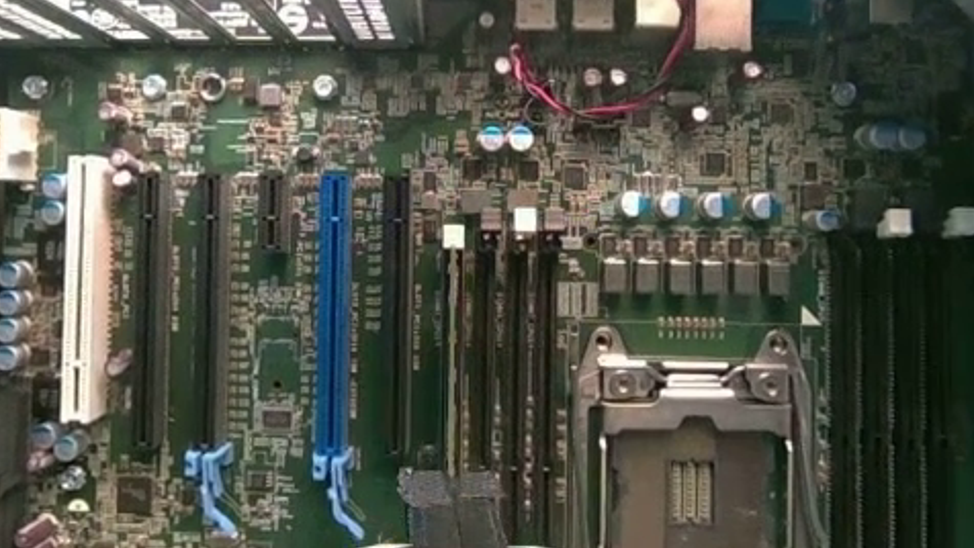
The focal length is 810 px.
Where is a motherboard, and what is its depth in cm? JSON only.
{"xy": [369, 268], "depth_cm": 27.0}
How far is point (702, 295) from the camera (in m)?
0.264
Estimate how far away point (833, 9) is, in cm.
26.4
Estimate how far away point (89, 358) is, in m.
0.259
